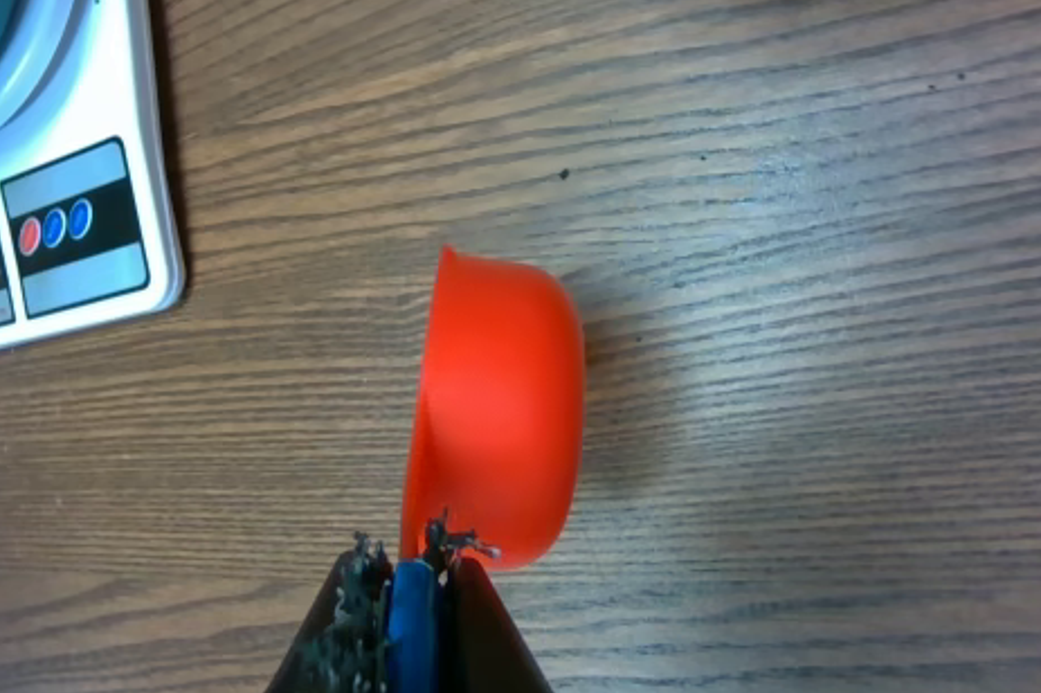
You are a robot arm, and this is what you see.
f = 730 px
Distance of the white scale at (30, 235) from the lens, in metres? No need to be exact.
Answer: 0.28
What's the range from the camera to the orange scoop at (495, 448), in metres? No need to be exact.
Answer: 0.13
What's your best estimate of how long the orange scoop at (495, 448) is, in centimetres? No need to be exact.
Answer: 5
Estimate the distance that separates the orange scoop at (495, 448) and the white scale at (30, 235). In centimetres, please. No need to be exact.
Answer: 23
